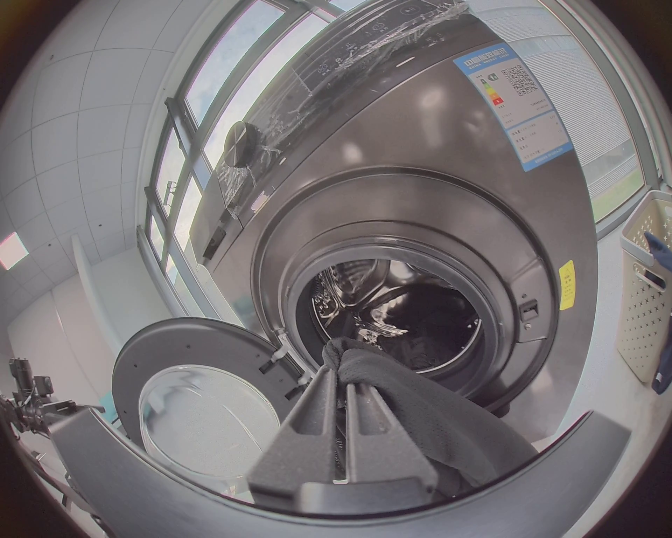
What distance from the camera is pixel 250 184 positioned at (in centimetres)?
20.7

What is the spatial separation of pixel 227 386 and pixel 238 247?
255mm

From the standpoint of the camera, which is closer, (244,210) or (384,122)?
(384,122)

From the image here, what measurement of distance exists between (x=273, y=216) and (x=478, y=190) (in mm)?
223

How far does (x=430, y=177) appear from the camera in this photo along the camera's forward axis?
13.7 cm

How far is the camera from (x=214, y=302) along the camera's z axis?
198.6cm

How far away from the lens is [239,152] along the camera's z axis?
0.179 m

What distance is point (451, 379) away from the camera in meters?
0.257

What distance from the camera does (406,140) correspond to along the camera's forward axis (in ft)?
0.422

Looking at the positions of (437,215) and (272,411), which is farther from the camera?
(272,411)

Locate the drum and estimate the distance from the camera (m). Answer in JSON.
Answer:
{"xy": [406, 315], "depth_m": 0.548}

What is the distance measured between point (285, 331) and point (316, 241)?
8.07 inches

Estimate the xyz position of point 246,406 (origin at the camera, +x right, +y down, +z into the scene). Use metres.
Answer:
(-0.172, 0.264, 0.275)

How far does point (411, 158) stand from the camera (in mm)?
134

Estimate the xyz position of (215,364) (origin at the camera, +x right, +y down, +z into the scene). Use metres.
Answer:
(-0.218, 0.171, 0.267)

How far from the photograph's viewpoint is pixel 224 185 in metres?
0.229

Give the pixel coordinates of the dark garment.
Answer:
(426, 413)

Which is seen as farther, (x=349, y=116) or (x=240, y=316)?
(x=240, y=316)

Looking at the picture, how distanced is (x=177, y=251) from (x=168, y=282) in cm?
87.0
